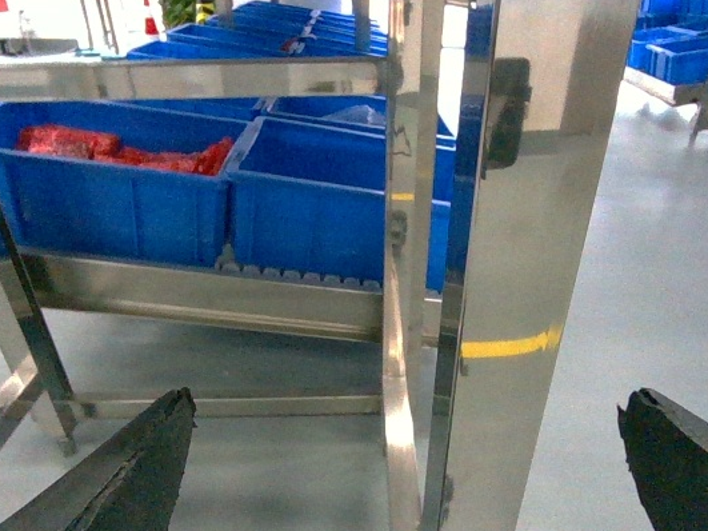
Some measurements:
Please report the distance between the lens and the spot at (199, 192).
85.5 centimeters

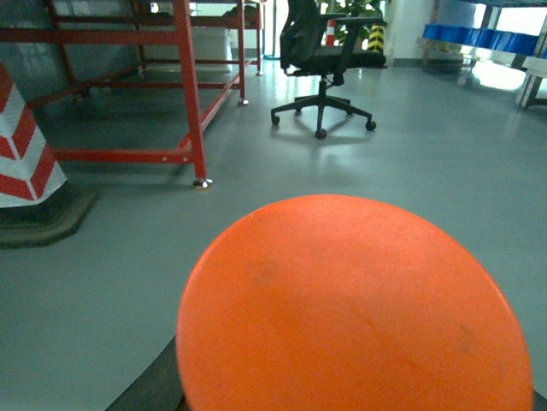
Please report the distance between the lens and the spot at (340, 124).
218.7 centimeters

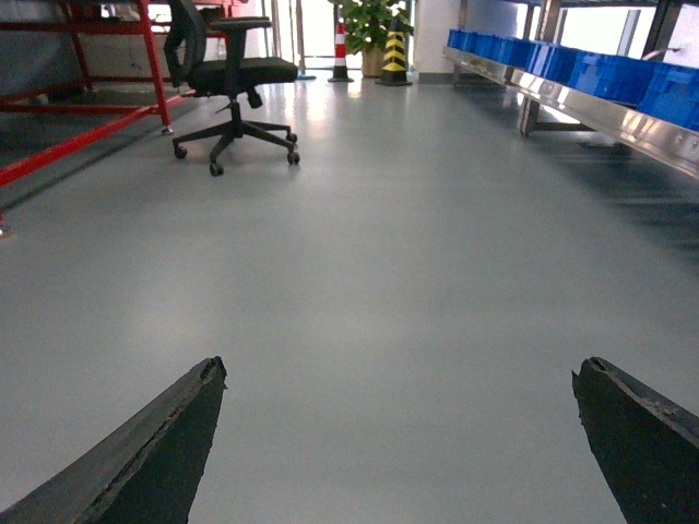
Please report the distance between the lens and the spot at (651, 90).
139.9 centimeters

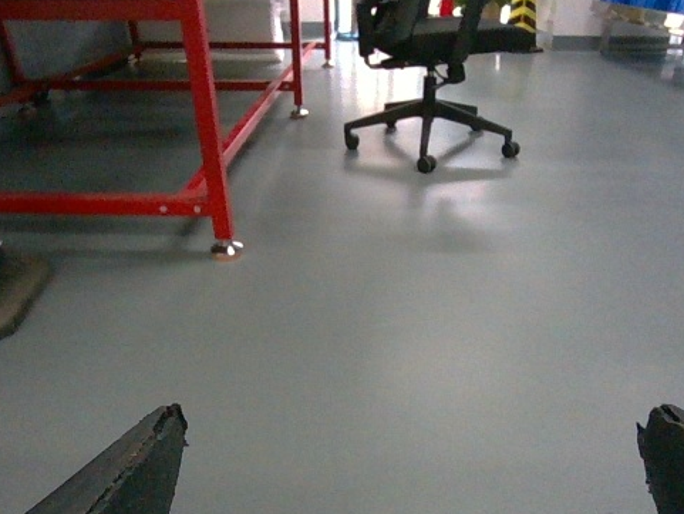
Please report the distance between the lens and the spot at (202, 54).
118.5 centimeters

